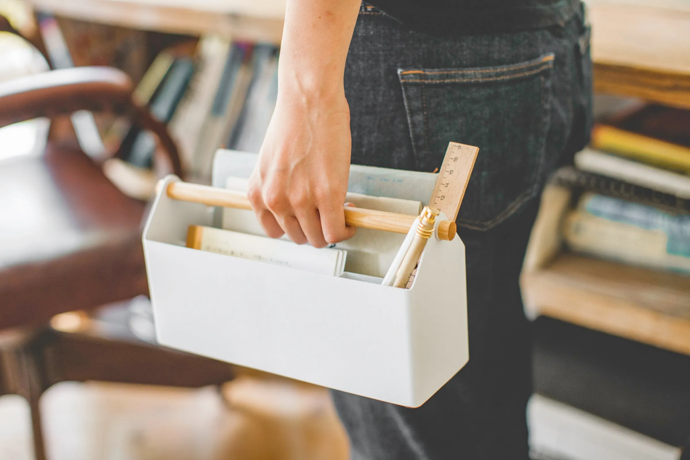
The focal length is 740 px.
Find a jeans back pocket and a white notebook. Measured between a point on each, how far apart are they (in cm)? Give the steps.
Jeans back pocket: pixel (486, 127), depth ~ 68.6 cm
White notebook: pixel (268, 250), depth ~ 71.0 cm
Difference across the image ~ 23.3 cm
Depth difference = 71.0 - 68.6 = 2.4 cm
Total distance = sqrt(difference across the image**2 + depth difference**2) = sqrt(23.3**2 + 2.4**2) = 23.4 cm
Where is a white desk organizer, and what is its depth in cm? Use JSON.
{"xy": [309, 314], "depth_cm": 67.6}
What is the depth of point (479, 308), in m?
0.771
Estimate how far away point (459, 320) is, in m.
0.693
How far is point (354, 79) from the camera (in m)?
0.687
